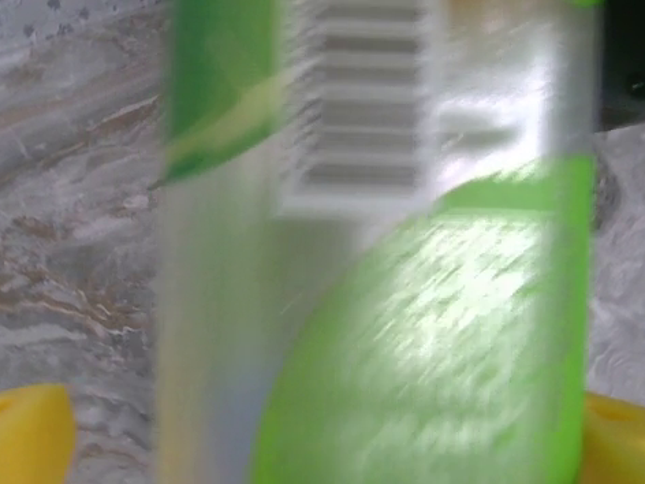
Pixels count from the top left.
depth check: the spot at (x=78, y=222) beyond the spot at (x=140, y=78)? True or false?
False

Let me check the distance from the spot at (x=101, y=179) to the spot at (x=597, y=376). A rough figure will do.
36 cm

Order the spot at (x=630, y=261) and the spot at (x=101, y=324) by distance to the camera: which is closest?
The spot at (x=101, y=324)

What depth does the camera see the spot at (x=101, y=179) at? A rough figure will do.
37 cm

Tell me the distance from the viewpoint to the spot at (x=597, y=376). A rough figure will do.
36 cm

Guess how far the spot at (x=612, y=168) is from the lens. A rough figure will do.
48 cm

